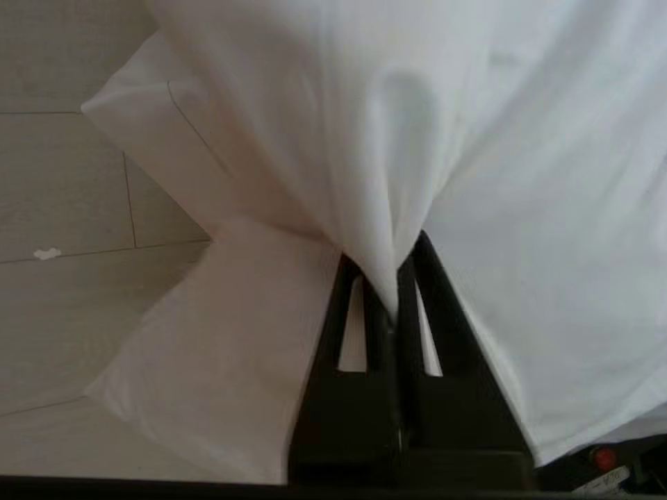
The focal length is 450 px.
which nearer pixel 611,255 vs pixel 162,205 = pixel 611,255
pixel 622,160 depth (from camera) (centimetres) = 15.5
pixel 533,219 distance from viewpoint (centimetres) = 15.2
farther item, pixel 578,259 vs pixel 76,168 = pixel 76,168
